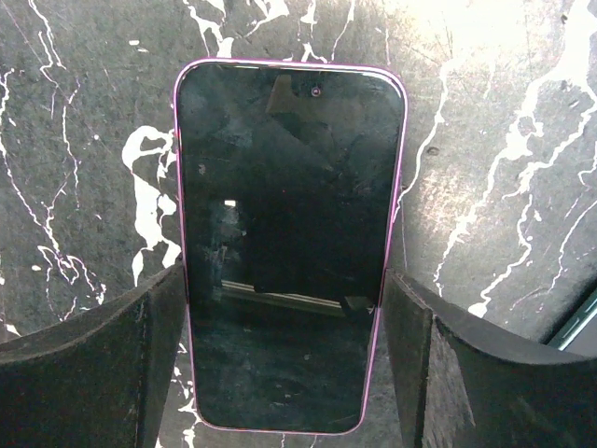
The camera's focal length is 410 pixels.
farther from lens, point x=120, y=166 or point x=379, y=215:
point x=120, y=166
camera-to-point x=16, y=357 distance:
6.6 cm
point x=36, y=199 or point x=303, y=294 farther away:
point x=36, y=199
